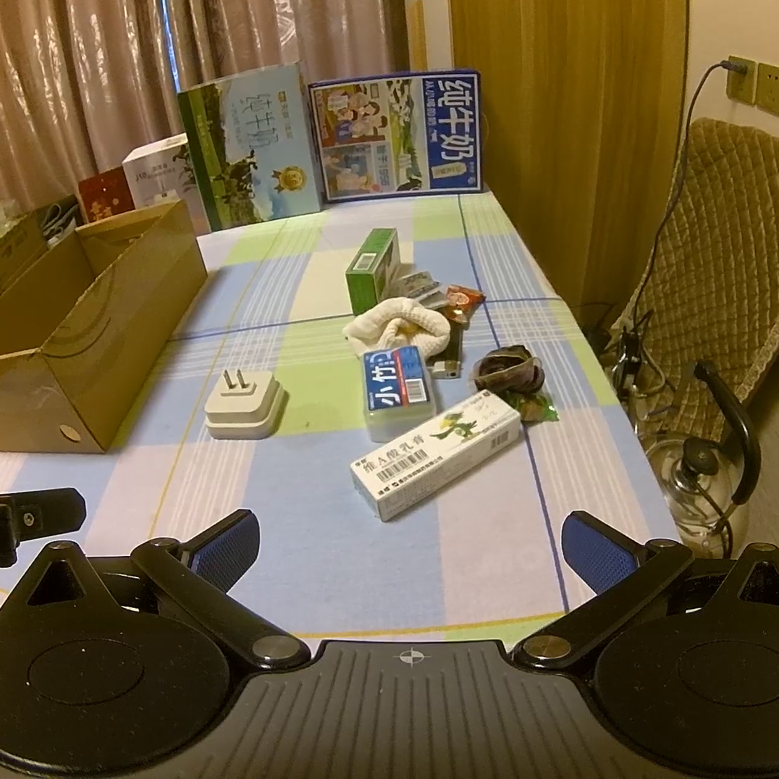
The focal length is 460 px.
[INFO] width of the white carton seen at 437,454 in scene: 47 mm
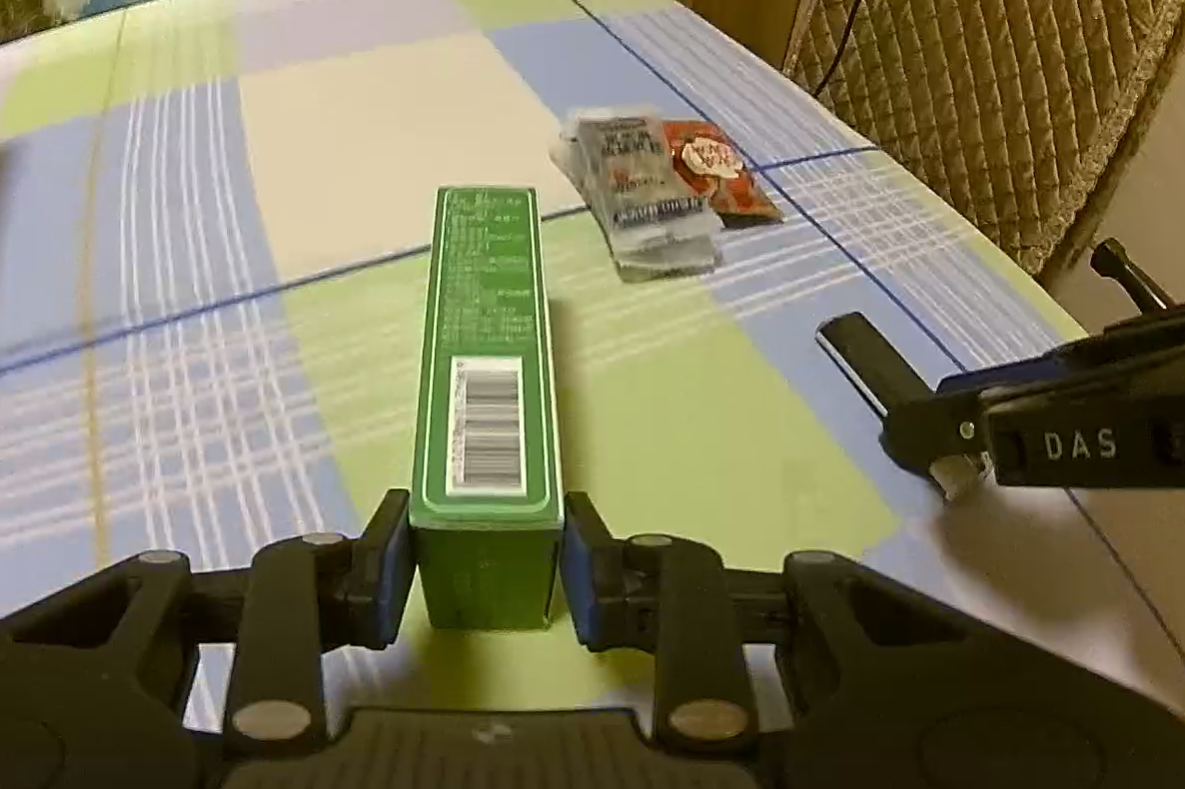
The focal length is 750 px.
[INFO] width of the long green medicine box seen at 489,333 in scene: 29 mm
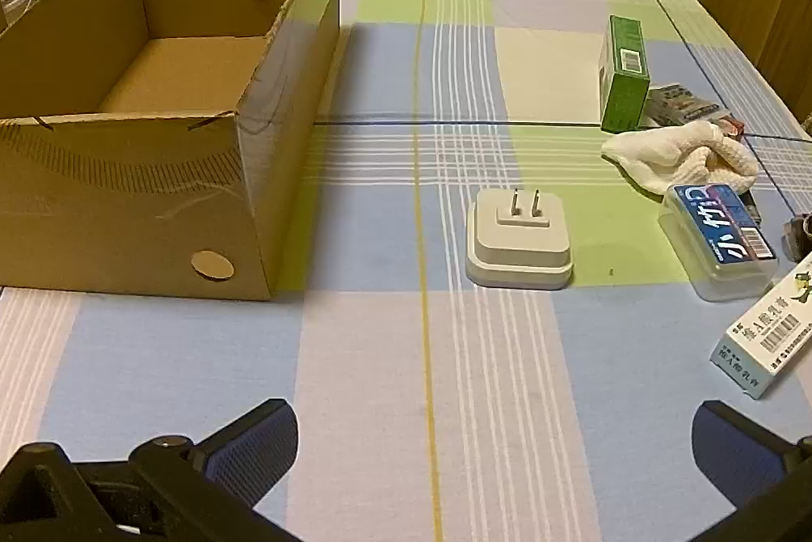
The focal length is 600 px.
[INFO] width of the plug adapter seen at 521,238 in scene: 61 mm
